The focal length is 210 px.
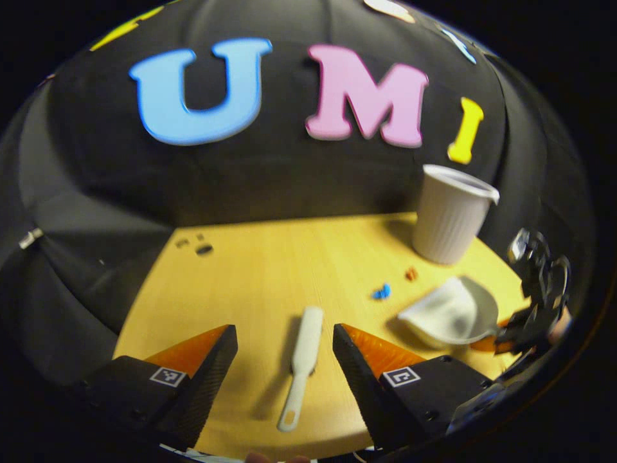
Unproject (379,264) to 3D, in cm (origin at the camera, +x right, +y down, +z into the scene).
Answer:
(16.1, 8.2, 43.7)

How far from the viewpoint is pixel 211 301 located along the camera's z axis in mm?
313

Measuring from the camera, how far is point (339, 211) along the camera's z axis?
1.889ft

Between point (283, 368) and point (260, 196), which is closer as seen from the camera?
point (283, 368)

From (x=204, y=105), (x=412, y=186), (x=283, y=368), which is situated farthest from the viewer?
(x=412, y=186)

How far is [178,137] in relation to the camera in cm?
32.4

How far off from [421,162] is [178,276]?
0.722m

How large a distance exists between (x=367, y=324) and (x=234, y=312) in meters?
0.224

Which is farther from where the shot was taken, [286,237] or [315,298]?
[286,237]

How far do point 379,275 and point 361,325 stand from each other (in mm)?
140

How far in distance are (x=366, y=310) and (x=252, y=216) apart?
1.235 ft

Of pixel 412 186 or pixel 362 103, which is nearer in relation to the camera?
pixel 362 103

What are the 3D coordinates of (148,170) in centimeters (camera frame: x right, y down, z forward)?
(-36.2, -16.7, 34.8)

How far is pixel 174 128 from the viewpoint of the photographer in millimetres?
309

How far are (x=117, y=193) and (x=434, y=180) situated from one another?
76.6 centimetres

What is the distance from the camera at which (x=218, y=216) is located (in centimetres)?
49.3

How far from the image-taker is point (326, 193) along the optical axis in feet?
1.746

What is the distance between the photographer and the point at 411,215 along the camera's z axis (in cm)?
65.9

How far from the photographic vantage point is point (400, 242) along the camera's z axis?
0.514 metres

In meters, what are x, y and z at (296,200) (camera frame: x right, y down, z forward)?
(-0.030, -0.092, 0.526)

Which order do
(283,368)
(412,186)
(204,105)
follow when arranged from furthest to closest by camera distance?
(412,186), (204,105), (283,368)

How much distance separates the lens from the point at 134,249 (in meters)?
0.458

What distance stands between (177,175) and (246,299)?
0.348 meters
